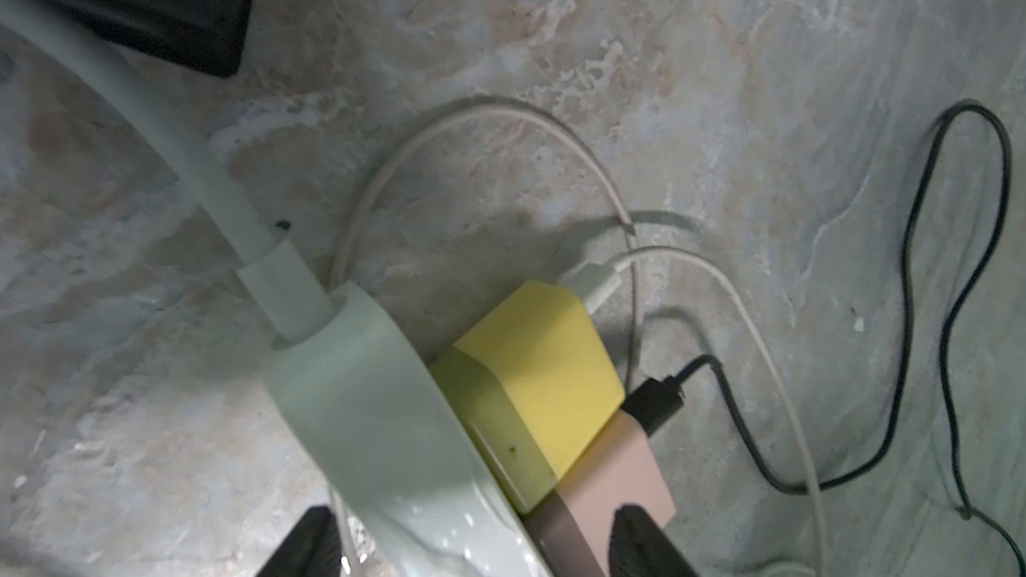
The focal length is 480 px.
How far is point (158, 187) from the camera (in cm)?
10.8
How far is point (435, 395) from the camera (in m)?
0.095
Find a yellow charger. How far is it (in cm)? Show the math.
Location: (529, 384)
Endpoints: (490, 312), (579, 455)
Size in pixels = √((579 − 490)² + (455 − 312)²) = 168 px
Actual size ≈ 4.5 cm
Depth = focal length × actual size / size in pixels = 480 × 4.5 / 168 = 12.9 cm
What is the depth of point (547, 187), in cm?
15.4
